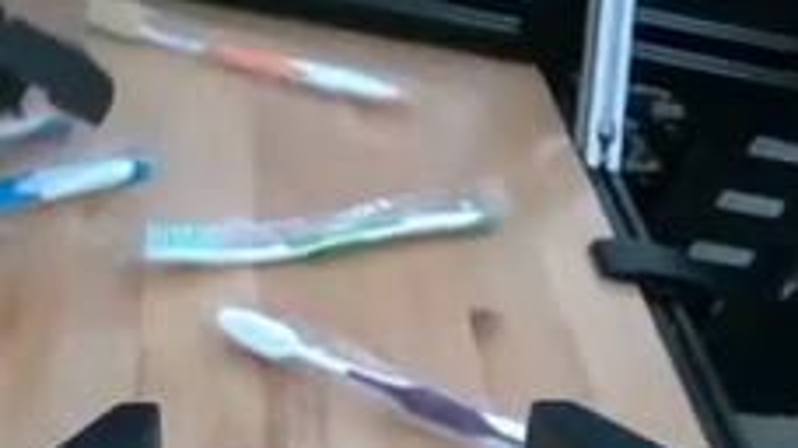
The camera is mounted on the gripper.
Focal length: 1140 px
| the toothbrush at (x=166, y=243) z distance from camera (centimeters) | 46.8 |
